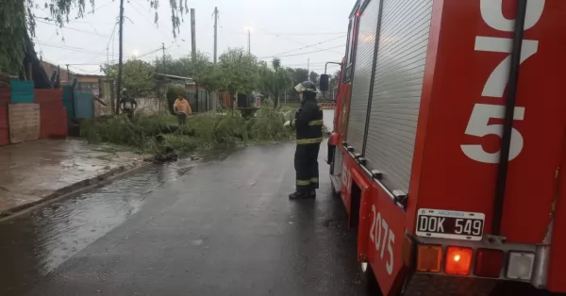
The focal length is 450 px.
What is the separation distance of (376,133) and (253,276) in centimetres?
174

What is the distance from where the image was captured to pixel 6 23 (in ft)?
29.8

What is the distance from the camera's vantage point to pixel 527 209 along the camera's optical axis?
2.08 m

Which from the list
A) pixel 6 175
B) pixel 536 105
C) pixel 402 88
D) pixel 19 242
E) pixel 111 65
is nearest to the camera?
pixel 536 105

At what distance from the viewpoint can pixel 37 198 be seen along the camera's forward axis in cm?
677

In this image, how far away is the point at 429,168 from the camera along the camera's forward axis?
2104 millimetres

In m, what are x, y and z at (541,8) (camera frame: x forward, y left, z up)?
(1.96, -1.13, 0.61)

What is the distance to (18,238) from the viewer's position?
5.15 m

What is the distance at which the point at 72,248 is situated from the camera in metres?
4.82

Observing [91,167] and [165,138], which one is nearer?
[91,167]

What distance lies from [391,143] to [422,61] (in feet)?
2.23

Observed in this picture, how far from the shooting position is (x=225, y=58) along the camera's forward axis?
2228 cm

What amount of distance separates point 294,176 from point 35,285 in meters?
5.79

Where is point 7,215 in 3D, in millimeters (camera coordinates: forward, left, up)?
(6035, 3729, -911)

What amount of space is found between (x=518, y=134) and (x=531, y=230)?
1.52 feet

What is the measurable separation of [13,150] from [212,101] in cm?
1548

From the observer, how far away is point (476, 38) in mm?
2018

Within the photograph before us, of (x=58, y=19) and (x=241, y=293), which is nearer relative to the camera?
(x=241, y=293)

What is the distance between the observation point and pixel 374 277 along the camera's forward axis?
371 cm

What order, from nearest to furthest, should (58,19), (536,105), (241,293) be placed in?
(536,105)
(241,293)
(58,19)

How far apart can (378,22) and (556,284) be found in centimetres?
246

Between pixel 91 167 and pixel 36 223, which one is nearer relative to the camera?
pixel 36 223

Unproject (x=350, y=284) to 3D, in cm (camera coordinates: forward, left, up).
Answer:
(394, -59, -120)
